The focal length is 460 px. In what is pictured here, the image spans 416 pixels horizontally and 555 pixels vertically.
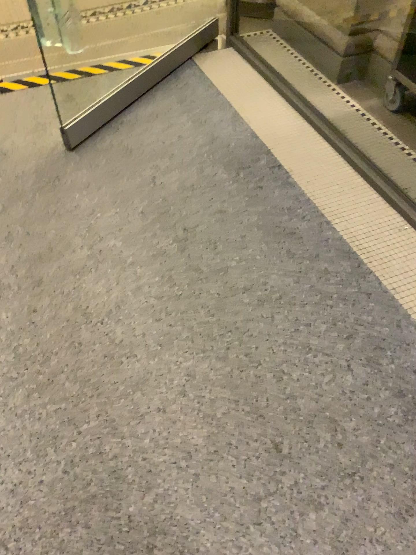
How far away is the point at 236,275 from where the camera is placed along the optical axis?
159 centimetres

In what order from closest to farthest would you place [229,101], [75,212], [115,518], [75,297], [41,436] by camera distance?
[115,518] → [41,436] → [75,297] → [75,212] → [229,101]

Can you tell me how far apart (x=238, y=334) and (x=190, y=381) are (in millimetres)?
218

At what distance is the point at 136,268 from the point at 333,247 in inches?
28.2

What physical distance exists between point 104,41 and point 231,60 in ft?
2.70

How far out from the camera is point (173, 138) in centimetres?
211

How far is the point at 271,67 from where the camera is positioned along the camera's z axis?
2.56 meters

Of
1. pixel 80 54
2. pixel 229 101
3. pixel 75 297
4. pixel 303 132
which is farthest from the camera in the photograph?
pixel 80 54

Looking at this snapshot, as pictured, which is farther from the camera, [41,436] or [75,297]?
[75,297]

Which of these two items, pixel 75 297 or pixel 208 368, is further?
pixel 75 297

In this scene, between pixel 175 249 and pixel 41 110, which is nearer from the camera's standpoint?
pixel 175 249

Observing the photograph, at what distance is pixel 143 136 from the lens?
212 cm

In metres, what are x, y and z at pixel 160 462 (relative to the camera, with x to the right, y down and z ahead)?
(-0.12, 0.49, 1.19)

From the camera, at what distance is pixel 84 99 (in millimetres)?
2316

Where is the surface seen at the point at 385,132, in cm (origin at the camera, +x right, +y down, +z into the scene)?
(85, -67, 219)

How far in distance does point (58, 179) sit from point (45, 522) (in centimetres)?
130

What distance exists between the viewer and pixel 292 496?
3.73 ft

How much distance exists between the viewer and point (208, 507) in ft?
3.67

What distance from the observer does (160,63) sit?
8.05 feet

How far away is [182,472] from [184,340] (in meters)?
0.39

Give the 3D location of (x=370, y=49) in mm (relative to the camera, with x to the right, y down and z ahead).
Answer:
(839, -1138, 2352)

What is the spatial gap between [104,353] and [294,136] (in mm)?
1347

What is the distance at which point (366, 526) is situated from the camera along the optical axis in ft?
3.58
